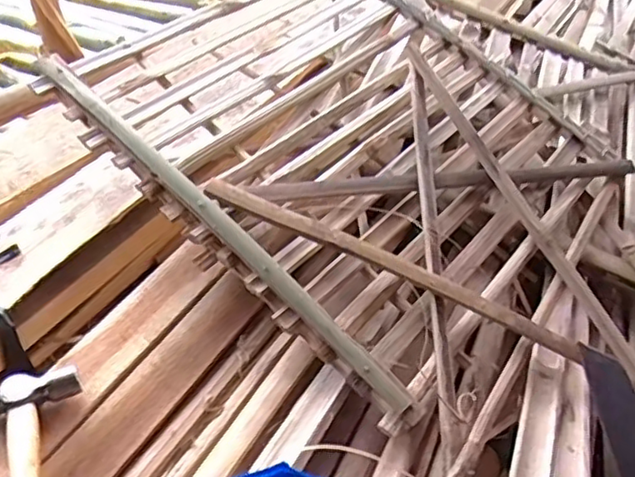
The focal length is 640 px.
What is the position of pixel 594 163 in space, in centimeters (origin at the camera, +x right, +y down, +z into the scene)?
(33.8, -9.1, 77.5)

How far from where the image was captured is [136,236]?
0.65m

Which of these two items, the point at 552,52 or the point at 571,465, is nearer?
the point at 571,465

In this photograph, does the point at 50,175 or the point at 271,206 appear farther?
the point at 50,175

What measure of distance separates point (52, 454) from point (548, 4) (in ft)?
3.75

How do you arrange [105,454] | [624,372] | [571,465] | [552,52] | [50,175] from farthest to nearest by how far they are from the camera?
[552,52], [50,175], [624,372], [571,465], [105,454]

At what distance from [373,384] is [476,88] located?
0.49m

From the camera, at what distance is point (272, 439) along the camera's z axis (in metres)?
0.52

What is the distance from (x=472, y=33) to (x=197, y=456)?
2.508 feet

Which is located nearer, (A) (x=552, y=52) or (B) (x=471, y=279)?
(B) (x=471, y=279)

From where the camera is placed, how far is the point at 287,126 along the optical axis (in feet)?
2.36

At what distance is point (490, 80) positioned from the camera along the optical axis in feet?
2.71

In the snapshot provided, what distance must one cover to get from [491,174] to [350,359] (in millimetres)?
284

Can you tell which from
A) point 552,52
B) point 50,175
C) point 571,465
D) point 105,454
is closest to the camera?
point 105,454

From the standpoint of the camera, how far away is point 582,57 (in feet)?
3.21

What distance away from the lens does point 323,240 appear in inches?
23.72

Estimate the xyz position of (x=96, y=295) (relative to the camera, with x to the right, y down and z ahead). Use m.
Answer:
(-0.220, 0.057, 0.631)

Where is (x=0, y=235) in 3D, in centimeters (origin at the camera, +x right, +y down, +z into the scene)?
(-31.2, -0.3, 62.5)

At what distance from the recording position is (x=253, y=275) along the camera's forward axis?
576mm

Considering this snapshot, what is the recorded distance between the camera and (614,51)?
1033 mm

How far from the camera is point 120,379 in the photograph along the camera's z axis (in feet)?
1.75

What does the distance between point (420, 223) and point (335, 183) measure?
0.10 m

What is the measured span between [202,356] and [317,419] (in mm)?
117
